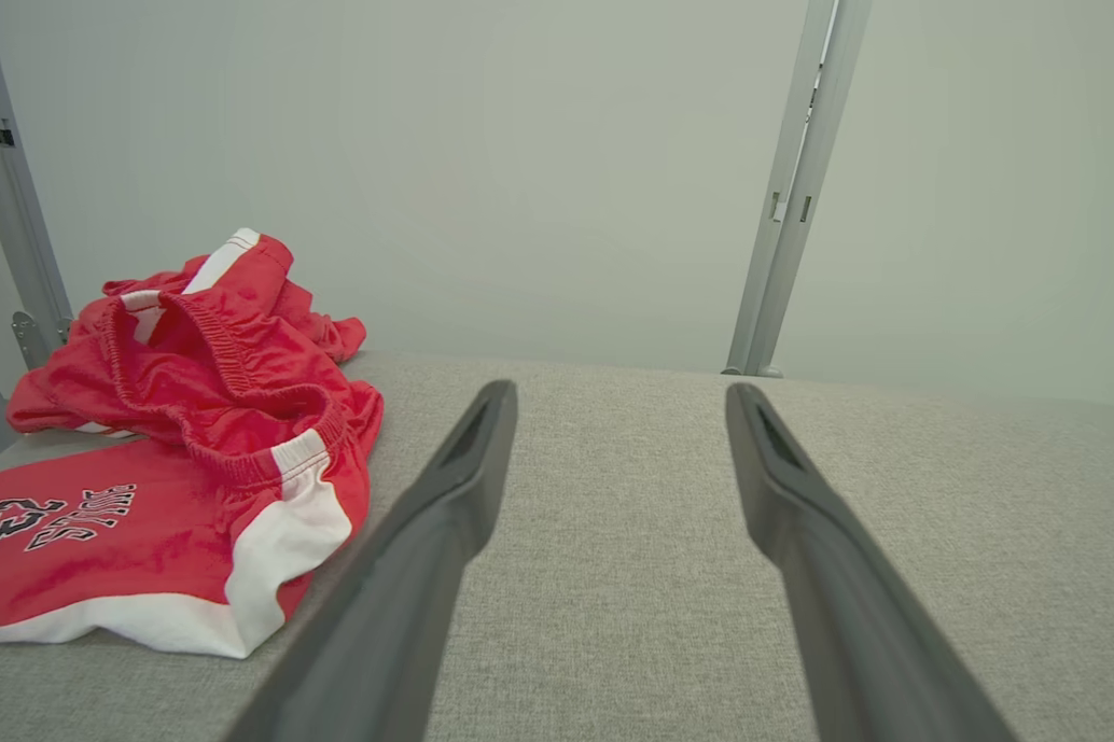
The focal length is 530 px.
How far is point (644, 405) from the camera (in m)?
0.417
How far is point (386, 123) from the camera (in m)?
0.639
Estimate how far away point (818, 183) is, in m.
0.703
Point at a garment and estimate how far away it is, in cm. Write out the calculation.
Location: (168, 452)
Endpoints: (34, 642), (313, 311)
Span in pixels = √((313 - 34)² + (642 - 311)²) = 433 px
Physical span ≈ 24.7 cm
Depth = focal length · physical span / span in pixels = 530 · 24.7 / 433 = 30.2 cm
